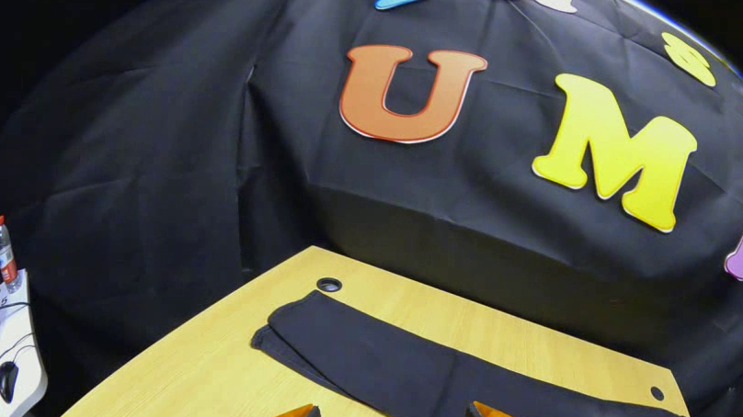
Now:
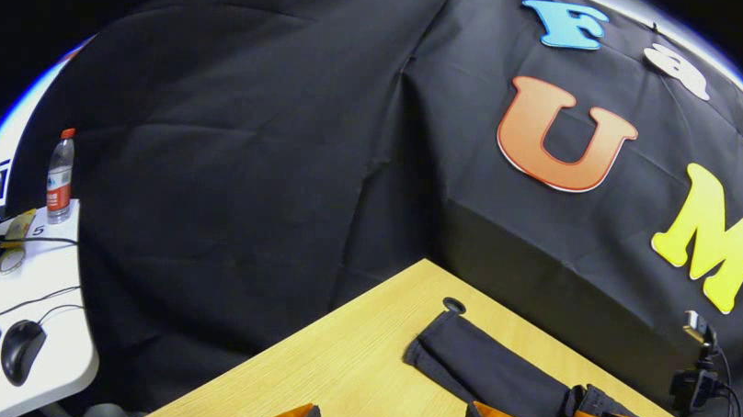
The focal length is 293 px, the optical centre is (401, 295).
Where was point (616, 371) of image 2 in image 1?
[546, 320]
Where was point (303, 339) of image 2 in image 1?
[169, 341]
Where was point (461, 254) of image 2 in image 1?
[339, 233]
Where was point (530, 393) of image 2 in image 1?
[396, 364]
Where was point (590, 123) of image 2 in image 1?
[431, 68]
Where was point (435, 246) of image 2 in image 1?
[320, 230]
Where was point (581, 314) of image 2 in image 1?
[478, 266]
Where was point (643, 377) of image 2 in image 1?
[580, 321]
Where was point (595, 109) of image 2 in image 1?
[434, 53]
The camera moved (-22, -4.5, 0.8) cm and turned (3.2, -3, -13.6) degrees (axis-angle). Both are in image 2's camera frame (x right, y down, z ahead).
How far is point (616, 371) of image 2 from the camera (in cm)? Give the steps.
Match in image 1: (546, 320)
Lens distortion: too large to triangulate
Depth by eye ≈ 60.5 cm
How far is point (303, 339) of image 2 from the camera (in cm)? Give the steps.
Match in image 1: (169, 341)
Lens distortion: too large to triangulate
Depth by eye ≈ 34.3 cm
